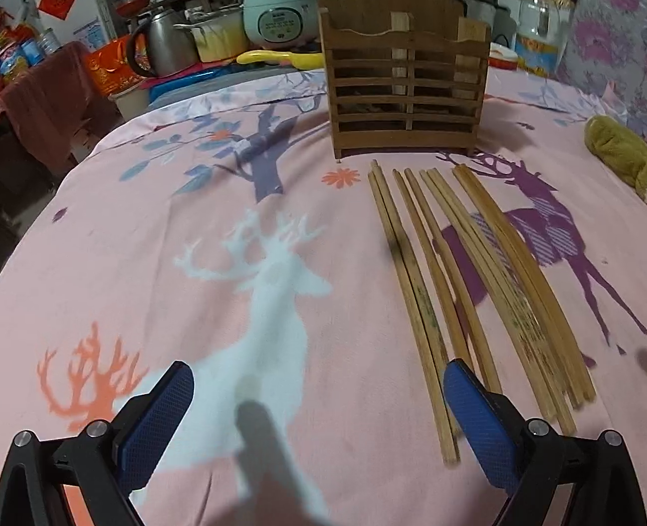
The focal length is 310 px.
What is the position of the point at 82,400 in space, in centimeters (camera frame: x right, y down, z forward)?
(-14.3, 7.9, 12.7)

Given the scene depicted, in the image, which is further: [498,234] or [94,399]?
[498,234]

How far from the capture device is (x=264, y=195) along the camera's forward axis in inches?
9.10

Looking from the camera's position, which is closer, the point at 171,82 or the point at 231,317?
the point at 231,317

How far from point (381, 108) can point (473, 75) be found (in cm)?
9.2

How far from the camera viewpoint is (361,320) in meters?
0.157

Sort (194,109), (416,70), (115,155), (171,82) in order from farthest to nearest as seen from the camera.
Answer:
(171,82) > (194,109) > (115,155) > (416,70)

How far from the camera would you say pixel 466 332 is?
0.481 ft

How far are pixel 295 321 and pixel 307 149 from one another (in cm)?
18.1

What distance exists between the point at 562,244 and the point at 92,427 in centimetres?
27.9

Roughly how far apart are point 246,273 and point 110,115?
2175 mm

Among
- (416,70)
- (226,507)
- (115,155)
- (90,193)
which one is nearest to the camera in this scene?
(226,507)

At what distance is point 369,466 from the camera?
0.109m

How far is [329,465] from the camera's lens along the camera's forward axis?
110mm

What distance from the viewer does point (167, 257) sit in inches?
7.75

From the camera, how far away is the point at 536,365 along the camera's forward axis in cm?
12.8

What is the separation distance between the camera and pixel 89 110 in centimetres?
132.0

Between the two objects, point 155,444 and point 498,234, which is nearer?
point 155,444

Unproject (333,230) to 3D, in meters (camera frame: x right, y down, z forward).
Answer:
(0.007, -0.021, 0.201)

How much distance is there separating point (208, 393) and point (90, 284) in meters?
0.142

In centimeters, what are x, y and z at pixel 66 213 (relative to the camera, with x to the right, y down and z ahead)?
(-30.0, -6.3, 26.6)

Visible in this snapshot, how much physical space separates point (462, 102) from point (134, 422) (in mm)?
306

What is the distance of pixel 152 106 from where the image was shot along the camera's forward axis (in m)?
0.551
